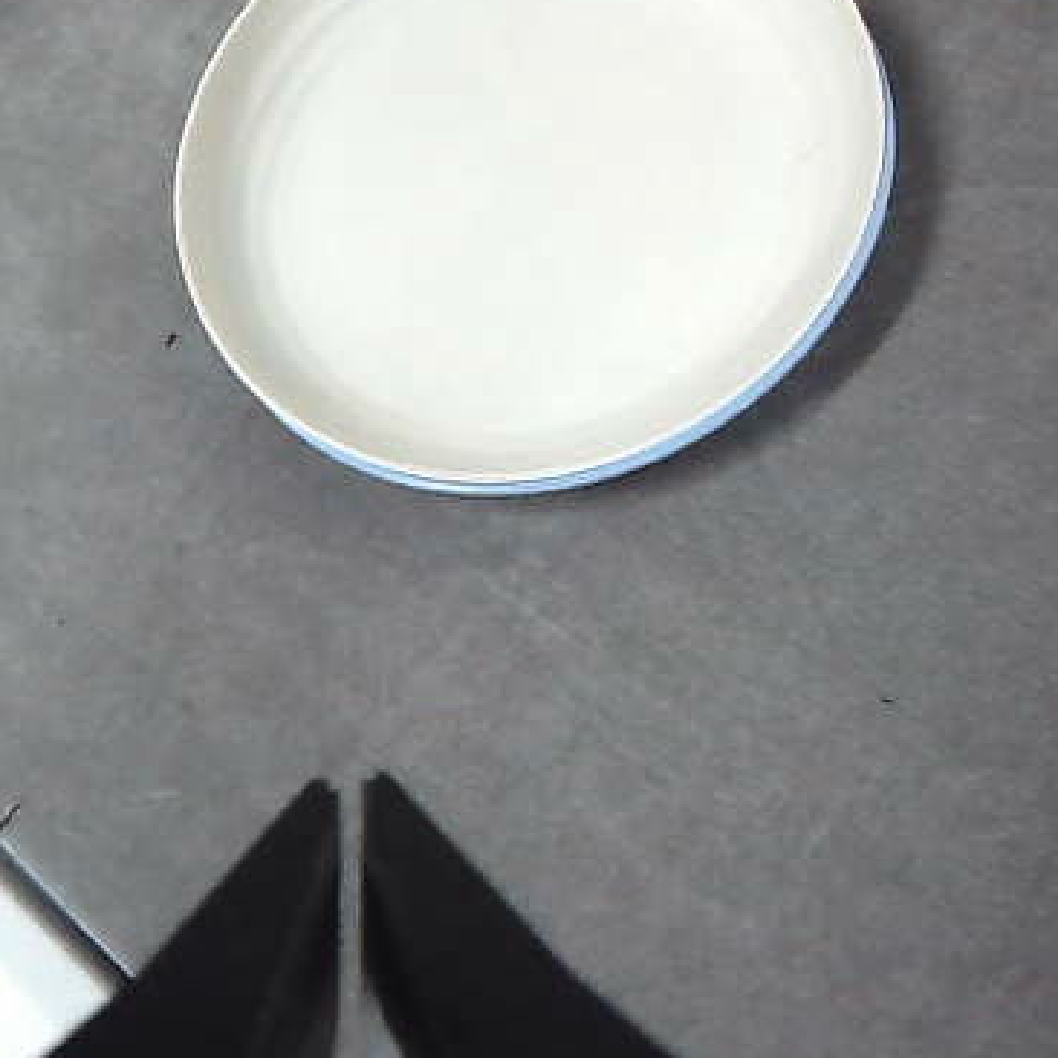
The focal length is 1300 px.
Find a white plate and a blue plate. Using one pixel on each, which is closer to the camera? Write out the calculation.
White plate: pixel (536, 151), depth ≈ 40.2 cm
Blue plate: pixel (781, 368), depth ≈ 33.4 cm
Compare the depths: 33.4 < 40.2
Answer: blue plate
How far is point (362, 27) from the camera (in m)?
0.435
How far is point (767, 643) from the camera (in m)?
0.332
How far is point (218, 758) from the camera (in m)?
0.370
